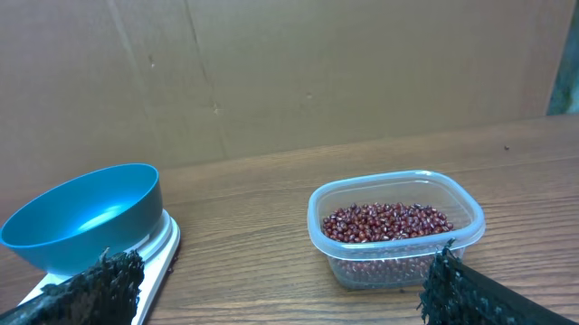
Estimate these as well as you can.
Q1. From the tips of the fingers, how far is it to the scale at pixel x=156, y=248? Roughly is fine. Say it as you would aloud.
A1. Three hundred nine millimetres.

